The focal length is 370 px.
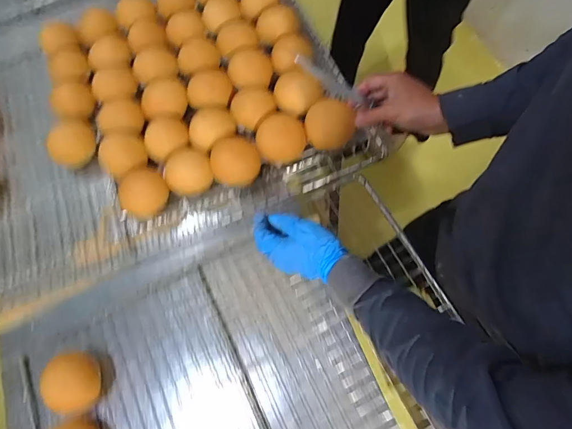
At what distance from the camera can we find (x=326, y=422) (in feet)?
1.59

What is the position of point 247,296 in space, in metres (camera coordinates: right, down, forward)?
(-0.056, 0.120, 0.543)

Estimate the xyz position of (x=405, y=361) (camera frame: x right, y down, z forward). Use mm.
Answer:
(120, 147, 367)

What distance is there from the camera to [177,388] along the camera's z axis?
0.53 meters

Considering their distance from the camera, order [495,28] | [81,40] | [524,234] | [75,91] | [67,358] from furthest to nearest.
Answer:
[495,28] → [81,40] → [75,91] → [67,358] → [524,234]

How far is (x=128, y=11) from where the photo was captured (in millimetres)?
707

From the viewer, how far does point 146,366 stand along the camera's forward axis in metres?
0.55

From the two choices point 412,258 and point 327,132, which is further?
point 327,132

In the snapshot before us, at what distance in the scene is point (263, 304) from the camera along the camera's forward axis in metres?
0.54

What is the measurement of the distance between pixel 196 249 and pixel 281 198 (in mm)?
158

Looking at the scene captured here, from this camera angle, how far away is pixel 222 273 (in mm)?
558

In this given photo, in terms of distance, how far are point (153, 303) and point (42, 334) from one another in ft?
0.55

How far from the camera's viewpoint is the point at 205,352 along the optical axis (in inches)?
21.03

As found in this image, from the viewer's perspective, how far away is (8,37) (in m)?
0.82

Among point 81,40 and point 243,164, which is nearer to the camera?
point 243,164

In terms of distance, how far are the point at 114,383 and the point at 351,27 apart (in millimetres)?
1090

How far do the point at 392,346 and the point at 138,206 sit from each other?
42.3 centimetres

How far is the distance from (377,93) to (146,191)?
0.38 m

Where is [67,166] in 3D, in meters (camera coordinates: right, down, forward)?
(-0.379, -0.084, 0.657)

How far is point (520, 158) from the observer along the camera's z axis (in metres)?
0.37

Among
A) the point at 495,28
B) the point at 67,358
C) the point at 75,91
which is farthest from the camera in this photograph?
the point at 495,28

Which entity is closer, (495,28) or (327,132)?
(327,132)

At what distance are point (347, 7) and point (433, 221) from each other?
26.90 inches
